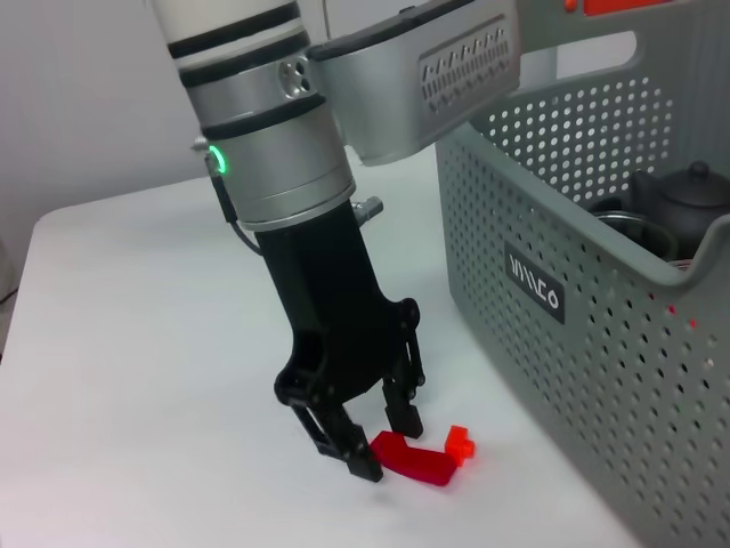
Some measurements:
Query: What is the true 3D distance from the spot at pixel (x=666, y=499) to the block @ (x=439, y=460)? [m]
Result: 0.122m
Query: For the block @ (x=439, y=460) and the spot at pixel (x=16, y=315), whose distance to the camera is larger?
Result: the spot at pixel (x=16, y=315)
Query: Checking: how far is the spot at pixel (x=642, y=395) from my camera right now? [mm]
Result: 280mm
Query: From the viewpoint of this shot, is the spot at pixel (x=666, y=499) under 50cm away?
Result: yes
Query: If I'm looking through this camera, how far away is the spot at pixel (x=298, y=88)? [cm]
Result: 27.0cm
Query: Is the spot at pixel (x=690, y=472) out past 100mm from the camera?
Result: yes
